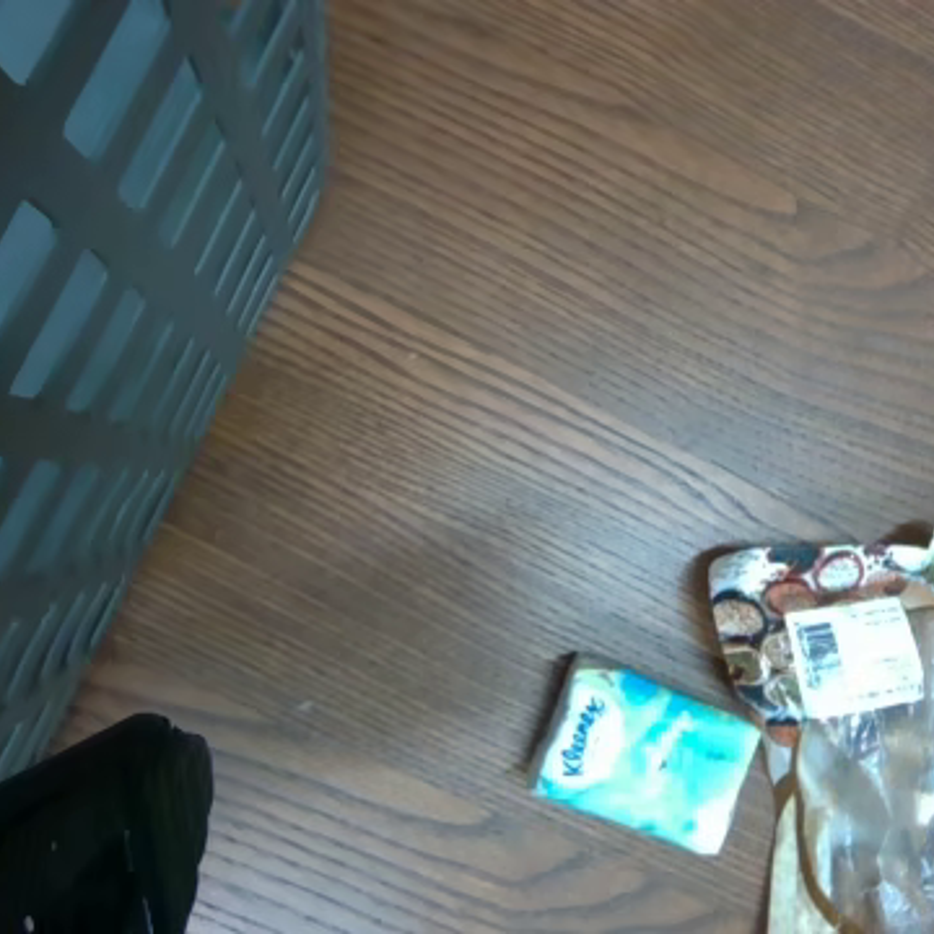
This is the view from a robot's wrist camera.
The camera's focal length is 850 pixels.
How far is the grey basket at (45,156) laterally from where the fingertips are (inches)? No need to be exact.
3 in left

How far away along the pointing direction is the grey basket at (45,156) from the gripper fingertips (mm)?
61 mm

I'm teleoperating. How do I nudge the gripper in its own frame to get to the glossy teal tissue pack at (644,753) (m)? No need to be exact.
0.02 m right, 0.16 m down, 0.16 m forward

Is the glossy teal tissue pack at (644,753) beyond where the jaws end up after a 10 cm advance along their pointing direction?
yes

